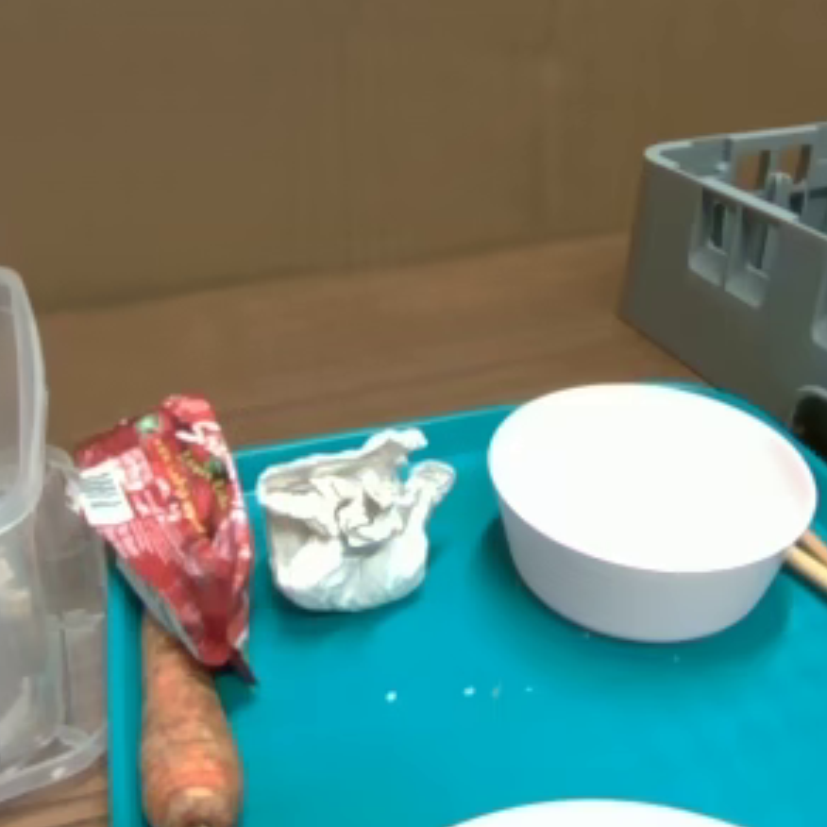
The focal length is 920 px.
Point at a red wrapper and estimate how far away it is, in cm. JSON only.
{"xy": [162, 502], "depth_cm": 35.7}
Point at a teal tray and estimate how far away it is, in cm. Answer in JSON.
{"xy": [440, 709], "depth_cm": 30.5}
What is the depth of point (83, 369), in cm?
52.5
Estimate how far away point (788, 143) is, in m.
0.576
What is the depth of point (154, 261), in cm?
60.6
